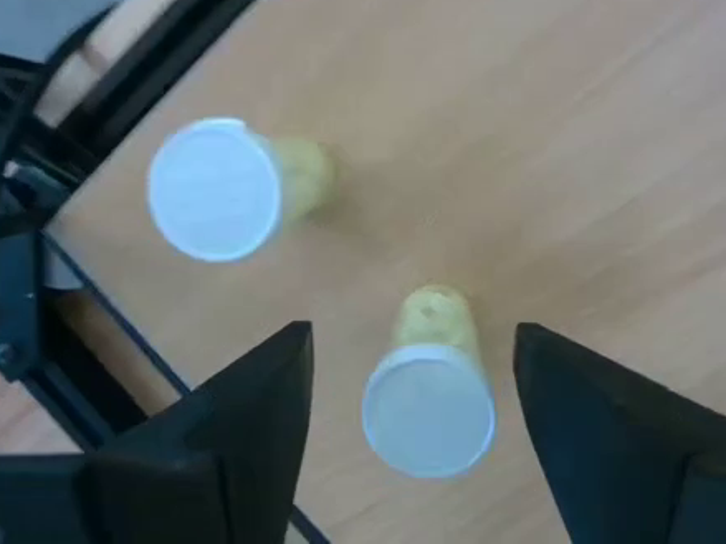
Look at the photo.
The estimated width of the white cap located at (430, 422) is 25 mm.
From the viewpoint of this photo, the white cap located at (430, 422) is 103 mm away.
